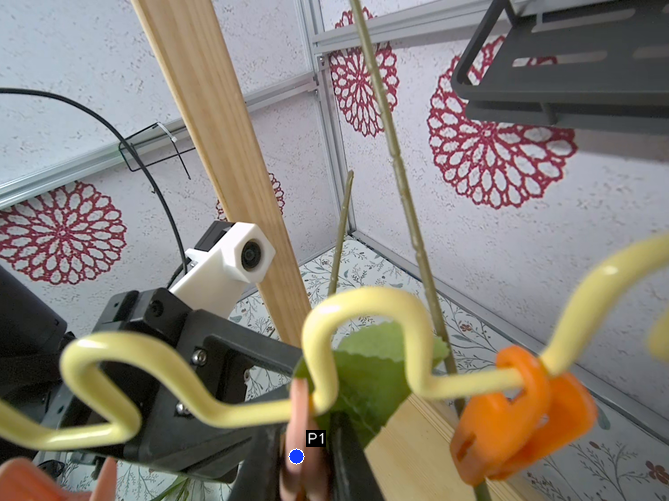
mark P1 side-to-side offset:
left 0.3 centimeters
